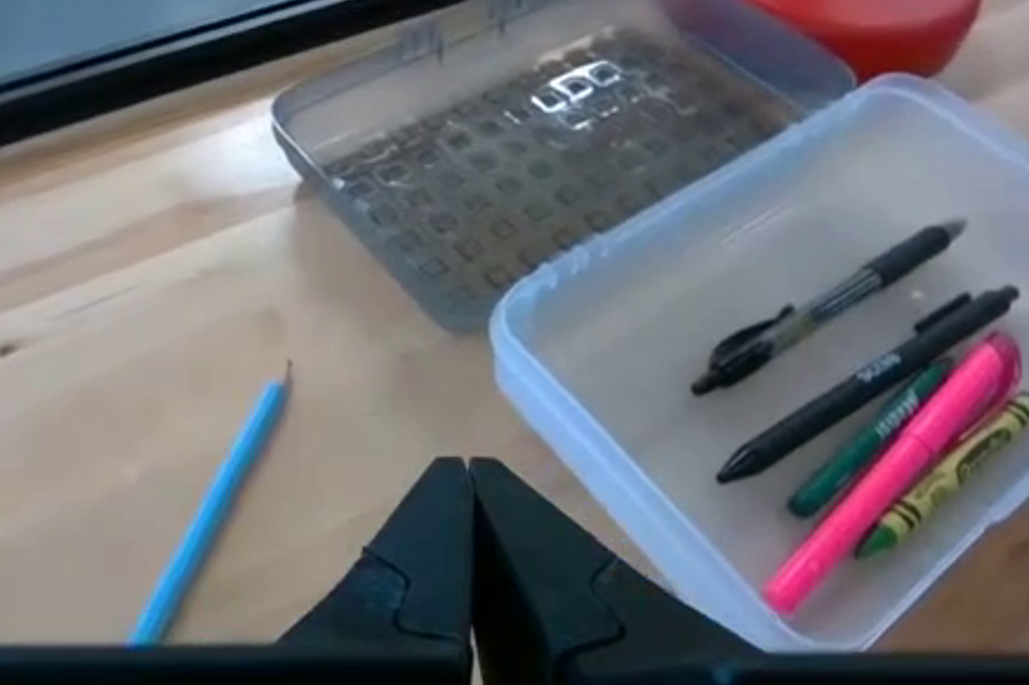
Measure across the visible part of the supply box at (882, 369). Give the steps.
Actual size ≈ 13.7 cm
Endpoints: (715, 174), (1009, 517)
Size in the image = √((1009 - 715)² + (517 - 174)²) = 452 px
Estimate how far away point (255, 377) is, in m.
0.264
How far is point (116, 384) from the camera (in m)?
0.262
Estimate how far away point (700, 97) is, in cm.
34.8
